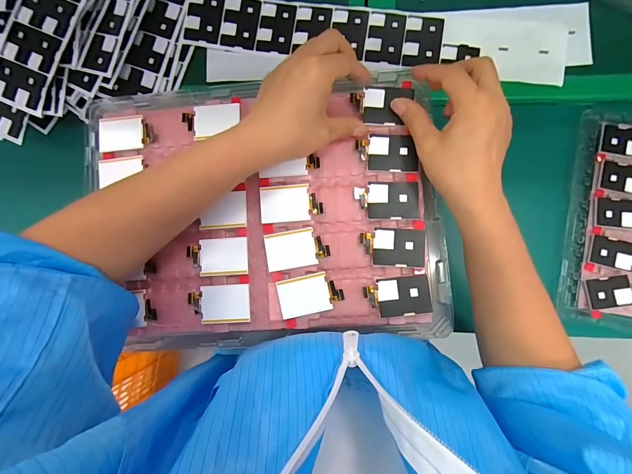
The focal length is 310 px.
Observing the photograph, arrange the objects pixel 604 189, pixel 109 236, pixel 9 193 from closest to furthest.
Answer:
pixel 109 236 < pixel 604 189 < pixel 9 193

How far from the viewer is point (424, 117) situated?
271 millimetres

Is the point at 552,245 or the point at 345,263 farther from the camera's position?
the point at 552,245

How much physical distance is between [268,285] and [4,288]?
0.179 metres

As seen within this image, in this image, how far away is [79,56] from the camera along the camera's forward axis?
403mm

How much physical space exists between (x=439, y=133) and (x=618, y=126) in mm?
278

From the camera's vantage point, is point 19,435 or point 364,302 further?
point 364,302

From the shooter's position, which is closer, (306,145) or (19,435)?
(19,435)

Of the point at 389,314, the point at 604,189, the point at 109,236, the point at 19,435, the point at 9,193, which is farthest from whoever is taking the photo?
the point at 9,193

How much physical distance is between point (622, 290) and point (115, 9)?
70.6 centimetres

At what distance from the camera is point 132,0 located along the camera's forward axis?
1.306 feet

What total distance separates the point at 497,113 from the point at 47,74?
1.705 ft

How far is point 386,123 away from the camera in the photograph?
0.966ft

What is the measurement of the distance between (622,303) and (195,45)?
61.1 centimetres

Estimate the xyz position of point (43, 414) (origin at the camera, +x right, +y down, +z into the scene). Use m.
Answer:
(-0.136, 0.088, 0.154)

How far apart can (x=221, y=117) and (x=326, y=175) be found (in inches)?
4.67

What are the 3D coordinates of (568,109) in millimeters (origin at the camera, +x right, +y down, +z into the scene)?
(310, -157, 379)

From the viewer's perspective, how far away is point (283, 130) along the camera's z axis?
233mm

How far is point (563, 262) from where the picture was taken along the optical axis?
36.9 centimetres

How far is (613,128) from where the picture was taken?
36.2 centimetres

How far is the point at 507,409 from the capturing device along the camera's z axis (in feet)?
0.825

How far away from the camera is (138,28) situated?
1.341 feet

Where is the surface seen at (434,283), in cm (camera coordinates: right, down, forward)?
(11.3, 4.4, 29.4)
